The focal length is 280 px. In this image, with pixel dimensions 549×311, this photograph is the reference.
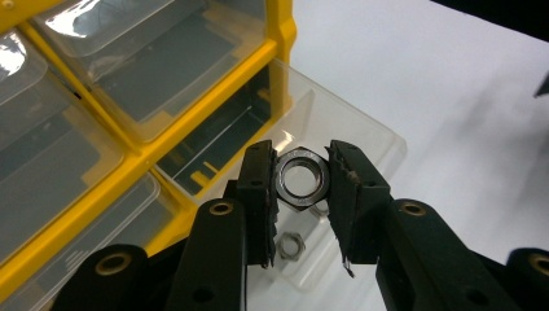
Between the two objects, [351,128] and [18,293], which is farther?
[351,128]

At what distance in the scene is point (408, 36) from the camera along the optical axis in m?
0.374

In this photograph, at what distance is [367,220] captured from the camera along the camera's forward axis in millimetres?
74

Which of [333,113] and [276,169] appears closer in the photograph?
[276,169]

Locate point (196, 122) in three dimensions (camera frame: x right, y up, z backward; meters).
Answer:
(-0.050, 0.021, -0.181)

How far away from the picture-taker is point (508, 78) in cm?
33.5

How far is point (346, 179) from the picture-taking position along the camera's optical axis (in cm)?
7.9

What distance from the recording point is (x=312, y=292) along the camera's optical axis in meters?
0.230

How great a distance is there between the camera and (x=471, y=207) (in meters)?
0.261

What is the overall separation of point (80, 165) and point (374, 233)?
13.7cm

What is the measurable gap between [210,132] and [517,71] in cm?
37.1

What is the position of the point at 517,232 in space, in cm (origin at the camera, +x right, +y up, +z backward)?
(21.7, -6.8, -24.9)

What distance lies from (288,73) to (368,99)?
0.489 feet

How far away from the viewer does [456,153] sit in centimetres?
28.9

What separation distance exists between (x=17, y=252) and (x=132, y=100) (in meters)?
0.089

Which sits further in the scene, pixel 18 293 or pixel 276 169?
pixel 18 293

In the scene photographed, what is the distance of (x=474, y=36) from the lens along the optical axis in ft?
1.215

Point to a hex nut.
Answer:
(301, 179)

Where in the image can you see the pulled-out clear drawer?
(363, 138)
